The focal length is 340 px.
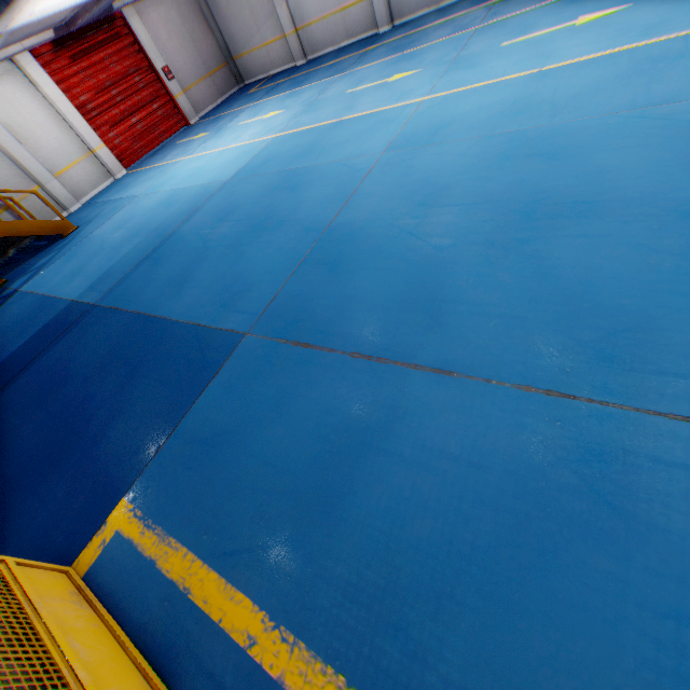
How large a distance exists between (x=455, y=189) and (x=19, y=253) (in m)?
13.2

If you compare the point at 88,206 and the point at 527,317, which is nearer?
the point at 527,317

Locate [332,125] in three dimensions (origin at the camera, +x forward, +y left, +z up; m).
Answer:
(7.69, 0.28, 4.89)

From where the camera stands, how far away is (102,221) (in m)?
9.60

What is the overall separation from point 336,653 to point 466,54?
10.1m

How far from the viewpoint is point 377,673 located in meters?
1.73

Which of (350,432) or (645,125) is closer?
(350,432)

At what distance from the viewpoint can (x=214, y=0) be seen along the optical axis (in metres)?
14.4

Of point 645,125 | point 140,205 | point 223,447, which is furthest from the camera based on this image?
point 140,205

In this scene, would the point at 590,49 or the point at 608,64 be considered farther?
the point at 590,49

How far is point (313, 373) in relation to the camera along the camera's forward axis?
317 centimetres

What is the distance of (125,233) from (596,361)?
30.7 feet

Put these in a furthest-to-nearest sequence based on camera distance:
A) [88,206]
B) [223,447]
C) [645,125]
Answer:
[88,206], [645,125], [223,447]

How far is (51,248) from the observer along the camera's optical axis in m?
9.76

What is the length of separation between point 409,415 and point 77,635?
2.45 m

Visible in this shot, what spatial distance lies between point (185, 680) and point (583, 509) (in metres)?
2.45

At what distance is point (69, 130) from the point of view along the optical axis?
38.3ft

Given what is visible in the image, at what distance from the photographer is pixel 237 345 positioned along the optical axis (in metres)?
3.84

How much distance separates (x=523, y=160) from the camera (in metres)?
4.14

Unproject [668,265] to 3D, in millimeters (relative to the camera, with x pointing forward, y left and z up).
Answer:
(2576, -2419, 592)

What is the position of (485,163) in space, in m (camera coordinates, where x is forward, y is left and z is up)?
(4.40, -1.80, 2.32)

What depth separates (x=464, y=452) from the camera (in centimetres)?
225

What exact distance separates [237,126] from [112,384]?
33.9 feet
